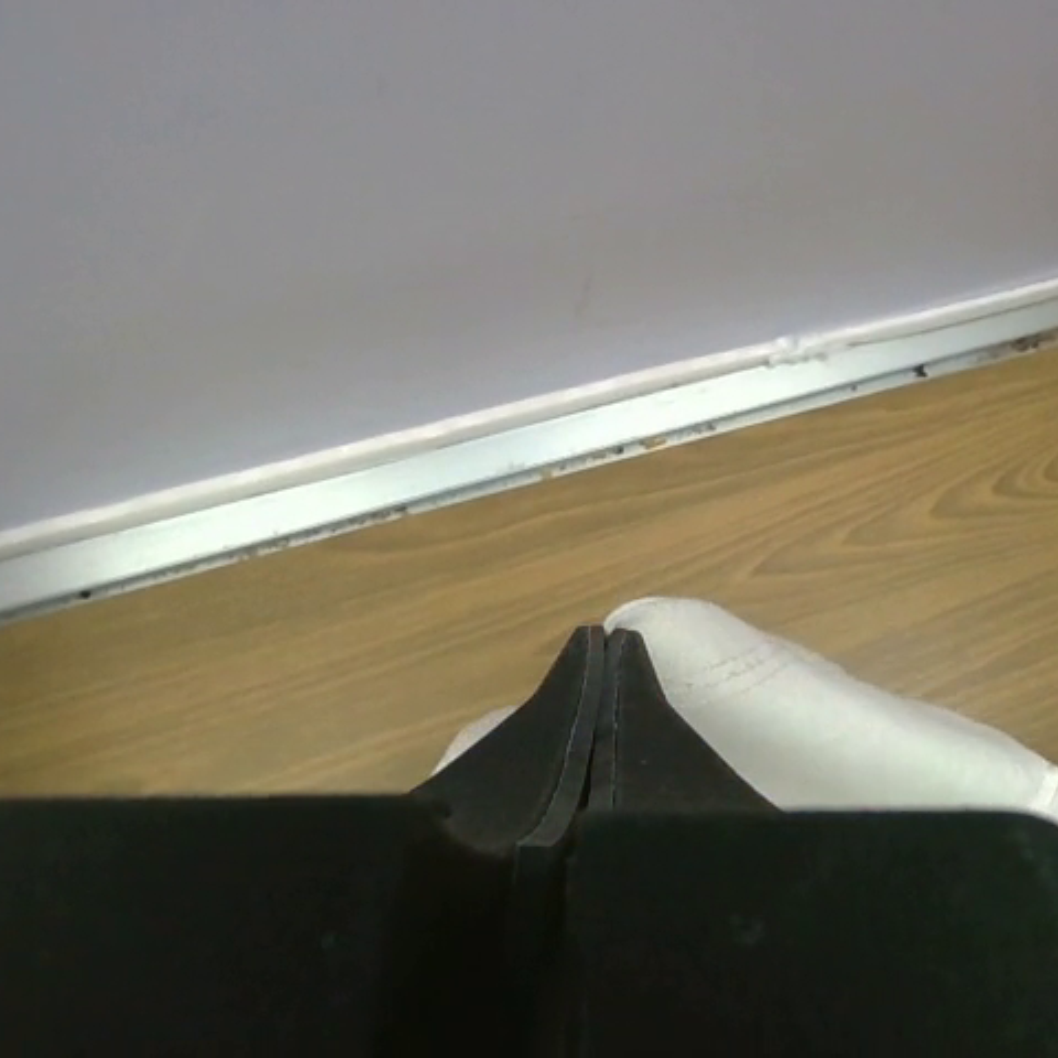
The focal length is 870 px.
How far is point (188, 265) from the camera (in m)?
0.246
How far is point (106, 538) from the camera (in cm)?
34.6
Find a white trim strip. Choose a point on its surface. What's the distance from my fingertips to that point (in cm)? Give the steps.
Where the fingertips would meet: at (607, 648), depth: about 14.9 cm
White trim strip: at (150, 538), depth: about 34.8 cm
Ahead = object depth - fingertip depth = 34.8 - 14.9 = 19.9 cm
Right of the fingertips: about -19.4 cm
Down from the fingertips: about -1.9 cm
Distance = sqrt(ahead^2 + right^2 + down^2) = sqrt(19.9^2 + (-19.4)^2 + (-1.9)^2) = 27.9 cm
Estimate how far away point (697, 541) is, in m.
0.373
